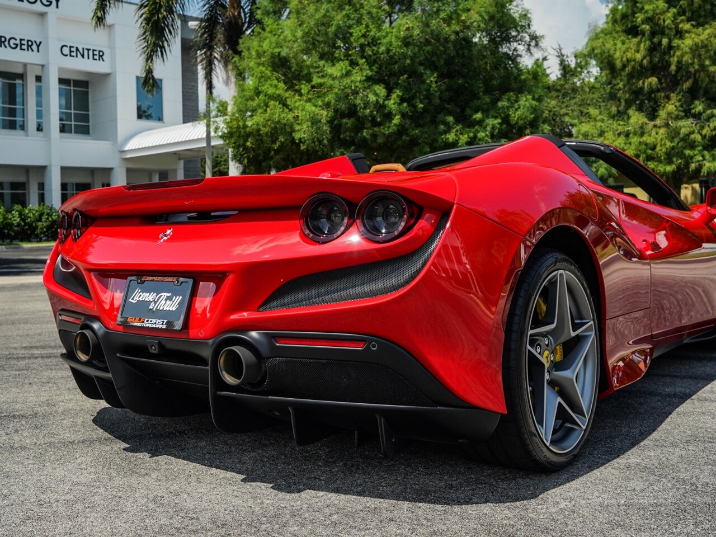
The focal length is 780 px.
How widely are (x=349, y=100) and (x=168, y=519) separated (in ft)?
46.0

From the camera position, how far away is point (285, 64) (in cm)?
1775

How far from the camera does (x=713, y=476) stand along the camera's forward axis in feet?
9.09

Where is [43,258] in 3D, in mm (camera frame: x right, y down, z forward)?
(-8467, -278, 20875)

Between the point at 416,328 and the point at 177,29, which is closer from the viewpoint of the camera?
the point at 416,328

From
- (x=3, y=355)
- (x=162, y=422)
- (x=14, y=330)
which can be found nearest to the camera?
(x=162, y=422)

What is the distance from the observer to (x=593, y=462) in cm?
293

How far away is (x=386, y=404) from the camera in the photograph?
2.41 meters

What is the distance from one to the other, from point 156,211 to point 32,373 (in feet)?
7.76

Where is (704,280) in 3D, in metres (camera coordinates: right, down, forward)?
(1.97, 0.07, 4.41)

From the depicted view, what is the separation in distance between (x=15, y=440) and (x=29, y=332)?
3464mm

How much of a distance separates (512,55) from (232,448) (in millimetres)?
16057

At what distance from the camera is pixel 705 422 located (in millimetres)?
3539

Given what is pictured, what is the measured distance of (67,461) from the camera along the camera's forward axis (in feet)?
9.96

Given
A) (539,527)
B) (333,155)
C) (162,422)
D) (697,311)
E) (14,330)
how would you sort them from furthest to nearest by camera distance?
(333,155)
(14,330)
(697,311)
(162,422)
(539,527)

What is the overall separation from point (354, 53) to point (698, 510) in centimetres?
1457

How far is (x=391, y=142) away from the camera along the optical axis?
16.6 m

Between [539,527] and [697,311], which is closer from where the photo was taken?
[539,527]

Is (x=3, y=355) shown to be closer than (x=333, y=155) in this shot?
Yes

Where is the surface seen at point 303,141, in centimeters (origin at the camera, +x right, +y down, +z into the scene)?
(-120, -279, 1709)

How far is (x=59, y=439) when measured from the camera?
11.0 ft

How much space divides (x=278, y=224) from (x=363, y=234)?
1.13ft

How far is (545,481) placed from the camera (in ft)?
8.93
